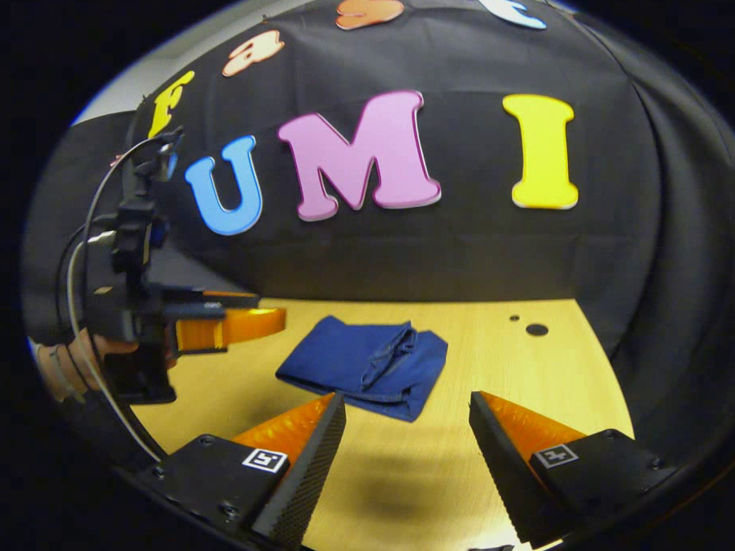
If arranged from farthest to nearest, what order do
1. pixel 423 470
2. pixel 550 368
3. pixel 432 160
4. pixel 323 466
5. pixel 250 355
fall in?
pixel 250 355
pixel 432 160
pixel 550 368
pixel 423 470
pixel 323 466

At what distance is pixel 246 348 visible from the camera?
0.69 metres

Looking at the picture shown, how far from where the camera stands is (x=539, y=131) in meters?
0.36

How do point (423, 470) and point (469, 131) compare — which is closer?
point (423, 470)

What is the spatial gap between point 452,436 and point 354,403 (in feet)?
0.61

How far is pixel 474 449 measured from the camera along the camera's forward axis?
0.26m

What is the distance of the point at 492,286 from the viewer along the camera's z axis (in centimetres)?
59.8

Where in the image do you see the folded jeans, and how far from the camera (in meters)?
(363, 365), 0.473 meters

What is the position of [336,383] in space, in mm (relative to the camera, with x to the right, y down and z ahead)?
(-65, 236, 456)

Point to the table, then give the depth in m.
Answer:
[540,374], 0.356 m

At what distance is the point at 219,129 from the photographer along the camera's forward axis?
1.999ft

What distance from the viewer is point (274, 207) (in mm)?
683

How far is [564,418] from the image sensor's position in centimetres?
24.7

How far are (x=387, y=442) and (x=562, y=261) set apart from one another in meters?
0.58

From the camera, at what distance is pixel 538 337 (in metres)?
0.45

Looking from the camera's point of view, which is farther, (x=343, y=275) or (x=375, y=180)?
(x=343, y=275)

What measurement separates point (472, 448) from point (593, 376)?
27.2cm

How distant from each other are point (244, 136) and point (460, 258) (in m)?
0.73

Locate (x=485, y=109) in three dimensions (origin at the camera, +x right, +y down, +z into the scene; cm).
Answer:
(22.7, -39.4, 38.2)
